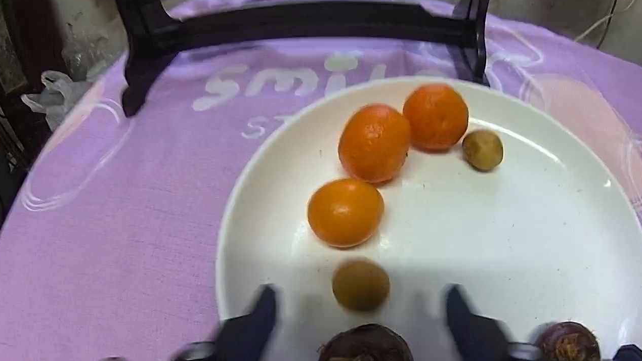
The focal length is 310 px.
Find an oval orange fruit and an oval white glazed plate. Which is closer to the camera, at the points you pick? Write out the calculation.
Oval orange fruit: at (346, 210), depth ≈ 14.7 cm
Oval white glazed plate: at (543, 239), depth ≈ 17.3 cm
Comparison: 14.7 < 17.3
Closer: oval orange fruit
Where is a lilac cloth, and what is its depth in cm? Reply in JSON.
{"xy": [101, 267], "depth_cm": 15.4}
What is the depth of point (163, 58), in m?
0.274
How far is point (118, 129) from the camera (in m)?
0.234
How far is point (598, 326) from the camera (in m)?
0.136
